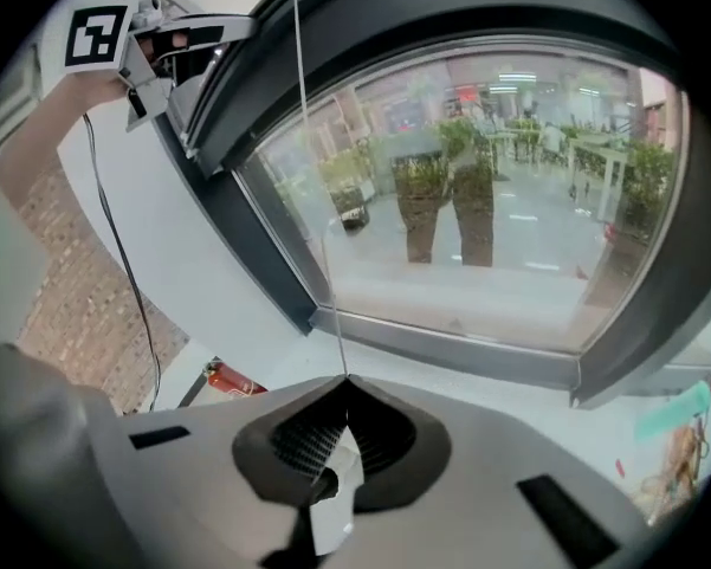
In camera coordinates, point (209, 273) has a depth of 40 cm.
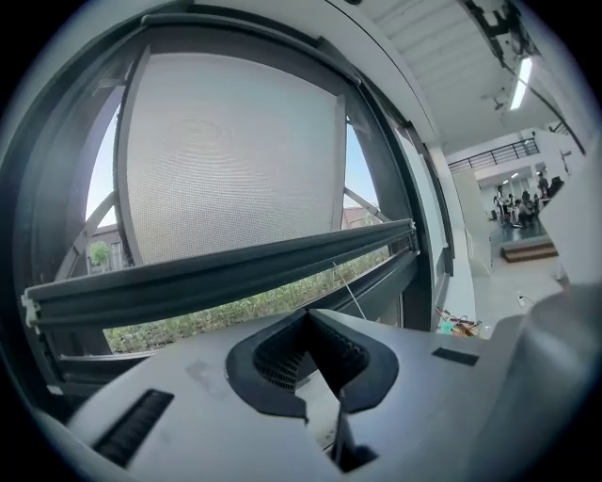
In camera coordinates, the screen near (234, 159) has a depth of 37 cm.
